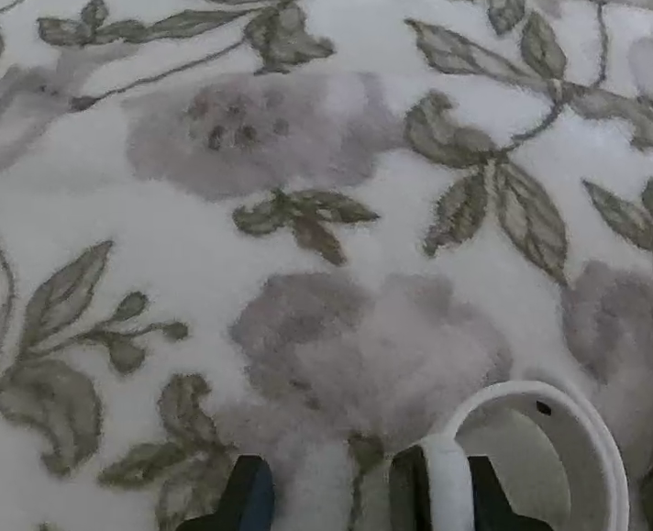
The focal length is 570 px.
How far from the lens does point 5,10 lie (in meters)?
0.20

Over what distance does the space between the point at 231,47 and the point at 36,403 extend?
126 mm

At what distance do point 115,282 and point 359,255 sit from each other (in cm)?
6.5

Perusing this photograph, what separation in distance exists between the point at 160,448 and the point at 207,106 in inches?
3.72

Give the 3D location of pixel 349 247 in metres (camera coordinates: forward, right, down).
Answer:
(0.147, 0.006, -0.005)

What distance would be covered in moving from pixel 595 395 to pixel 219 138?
0.12 meters

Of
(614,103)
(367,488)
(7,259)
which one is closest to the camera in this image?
(367,488)

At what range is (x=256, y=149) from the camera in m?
0.16

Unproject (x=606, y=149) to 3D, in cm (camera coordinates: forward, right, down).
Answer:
(16.1, 8.8, -3.9)

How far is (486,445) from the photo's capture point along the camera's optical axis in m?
0.13

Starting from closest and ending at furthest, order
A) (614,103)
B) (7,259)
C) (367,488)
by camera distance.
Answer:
1. (367,488)
2. (7,259)
3. (614,103)

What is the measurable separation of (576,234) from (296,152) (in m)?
0.08

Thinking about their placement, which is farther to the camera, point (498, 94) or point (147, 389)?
point (498, 94)

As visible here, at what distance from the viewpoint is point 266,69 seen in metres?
0.17

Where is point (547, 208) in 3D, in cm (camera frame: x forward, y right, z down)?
(15.2, 6.3, -1.7)

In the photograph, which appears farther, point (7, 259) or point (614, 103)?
point (614, 103)

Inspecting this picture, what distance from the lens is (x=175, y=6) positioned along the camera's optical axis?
18.9 cm

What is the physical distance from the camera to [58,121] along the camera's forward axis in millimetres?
160

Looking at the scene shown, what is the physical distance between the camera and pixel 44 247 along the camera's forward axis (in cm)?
14.7

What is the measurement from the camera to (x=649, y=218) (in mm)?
152

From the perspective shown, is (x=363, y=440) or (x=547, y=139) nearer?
(x=363, y=440)

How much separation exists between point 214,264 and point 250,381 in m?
0.03

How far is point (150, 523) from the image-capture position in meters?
0.12
